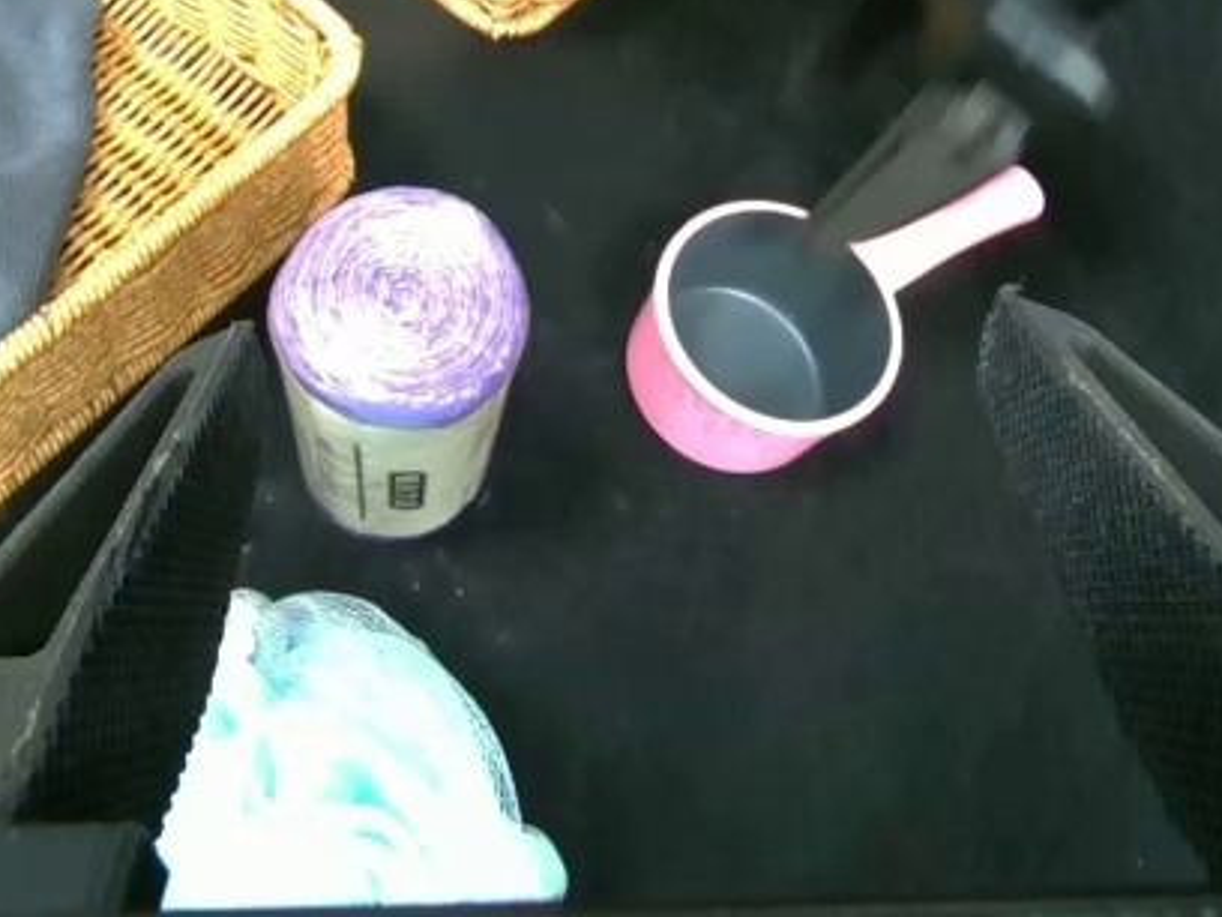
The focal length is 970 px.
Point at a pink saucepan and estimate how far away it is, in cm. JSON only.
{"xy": [765, 337], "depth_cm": 37.2}
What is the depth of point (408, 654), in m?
0.24
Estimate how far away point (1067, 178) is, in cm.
44.8
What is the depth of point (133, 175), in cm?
34.8
